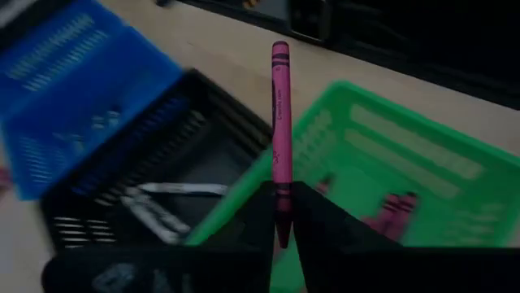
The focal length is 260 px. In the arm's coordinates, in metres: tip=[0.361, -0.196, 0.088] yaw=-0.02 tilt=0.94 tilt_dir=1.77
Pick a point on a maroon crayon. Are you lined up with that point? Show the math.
Maroon crayon: at (279, 142)
Spot straight below the gripper: (286, 194)
Error right in the picture ≈ 0.002 m
Error up in the picture ≈ 0.014 m
Picture right, in the arm's axes = (cos(yaw), sin(yaw)) = (cos(-0.02), sin(-0.02)) = (1.000, -0.020)
Picture up, in the arm's axes = (-sin(yaw), cos(yaw)) = (0.020, 1.000)
Move = error right * picture right + error up * picture up = 0.002 * (1.000, -0.020) + 0.014 * (0.020, 1.000) = (0.002, 0.014) m
Target = tip + move = (0.361, -0.196) + (0.002, 0.014) = (0.363, -0.182) m
Distance to move = sqrt(0.002^2 + 0.014^2) = 0.014 m
Lined up (within 0.02 m)? 0.014 < 0.02, so yes
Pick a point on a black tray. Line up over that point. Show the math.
Black tray: at (106, 207)
Spot straight below the gripper: (286, 194)
Error right in the picture ≈ -0.171 m
Error up in the picture ≈ 0.035 m (as if seen from straight overhead; perspective puts the point's pixel below the landing spot)
Picture right, in the arm's axes = (cos(yaw), sin(yaw)) = (cos(-0.02), sin(-0.02)) = (1.000, -0.020)
Picture up, in the arm's axes = (-sin(yaw), cos(yaw)) = (0.020, 1.000)
Move = error right * picture right + error up * picture up = -0.171 * (1.000, -0.020) + 0.035 * (0.020, 1.000) = (-0.170, 0.038) m
Target = tip + move = (0.361, -0.196) + (-0.170, 0.038) = (0.191, -0.158) m
Distance to move = sqrt((-0.170)^2 + 0.038^2) = 0.174 m
Lined up before moving (within 0.02 m)? 0.174 >= 0.02, so no
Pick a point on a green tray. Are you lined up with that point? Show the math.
Green tray: at (422, 176)
Spot straight below the gripper: (286, 194)
Error right in the picture ≈ 0.075 m
Error up in the picture ≈ 0.035 m
Picture right, in the arm's axes = (cos(yaw), sin(yaw)) = (cos(-0.02), sin(-0.02)) = (1.000, -0.020)
Picture up, in the arm's axes = (-sin(yaw), cos(yaw)) = (0.020, 1.000)
Move = error right * picture right + error up * picture up = 0.075 * (1.000, -0.020) + 0.035 * (0.020, 1.000) = (0.076, 0.034) m
Target = tip + move = (0.361, -0.196) + (0.076, 0.034) = (0.437, -0.162) m
Distance to move = sqrt(0.076^2 + 0.034^2) = 0.083 m
Lined up (within 0.02 m)? 0.083 >= 0.02, so no
